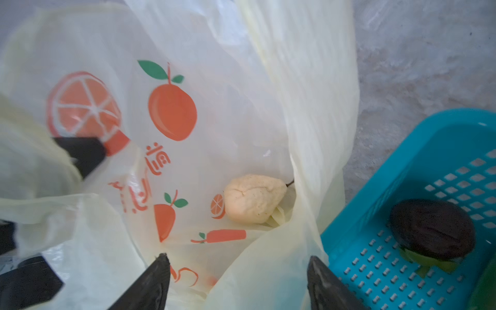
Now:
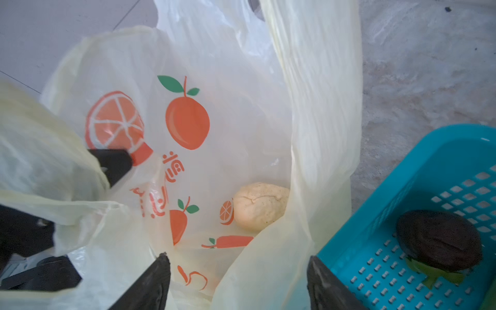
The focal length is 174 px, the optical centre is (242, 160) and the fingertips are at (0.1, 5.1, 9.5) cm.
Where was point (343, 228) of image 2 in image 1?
[336, 219]
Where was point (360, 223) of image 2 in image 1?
[354, 214]
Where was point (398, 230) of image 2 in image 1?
[392, 220]
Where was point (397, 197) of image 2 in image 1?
[391, 186]
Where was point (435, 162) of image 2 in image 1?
[430, 150]
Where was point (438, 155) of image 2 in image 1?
[433, 142]
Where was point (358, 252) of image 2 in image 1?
[352, 243]
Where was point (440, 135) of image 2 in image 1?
[435, 122]
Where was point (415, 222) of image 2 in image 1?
[410, 212]
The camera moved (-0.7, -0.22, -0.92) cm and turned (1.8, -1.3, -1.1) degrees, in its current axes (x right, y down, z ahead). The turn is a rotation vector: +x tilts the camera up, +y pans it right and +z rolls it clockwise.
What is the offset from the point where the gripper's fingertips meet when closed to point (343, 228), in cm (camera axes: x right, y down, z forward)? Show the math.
Match in image 1: (336, 219)
Lens distortion: small
Without the rotation = (336, 219) rotated by (-1.8, 1.3, 1.1) degrees = (341, 228)
Disparity in x = 341 − 343 = -2 px, too small to triangulate
Depth ≈ 15.3 cm
Right of the camera ≈ 8.9 cm
Down from the camera ≈ 5.5 cm
Offset = (right, down, depth) − fingertips = (8.9, 5.5, 15.3) − (0.1, 5.1, 9.5) = (8.8, 0.4, 5.8) cm
Between the fingers? no
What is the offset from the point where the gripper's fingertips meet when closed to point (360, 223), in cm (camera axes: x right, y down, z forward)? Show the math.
Match in image 1: (354, 214)
Lens distortion: small
Without the rotation = (354, 214) rotated by (-1.8, 1.3, 1.1) degrees = (360, 223)
Disparity in x = 360 − 360 = 0 px, too small to triangulate
Depth ≈ 15.1 cm
Right of the camera ≈ 10.3 cm
Down from the camera ≈ 5.1 cm
Offset = (right, down, depth) − fingertips = (10.3, 5.1, 15.1) − (0.1, 5.1, 9.5) = (10.2, 0.0, 5.6) cm
Between the fingers? no
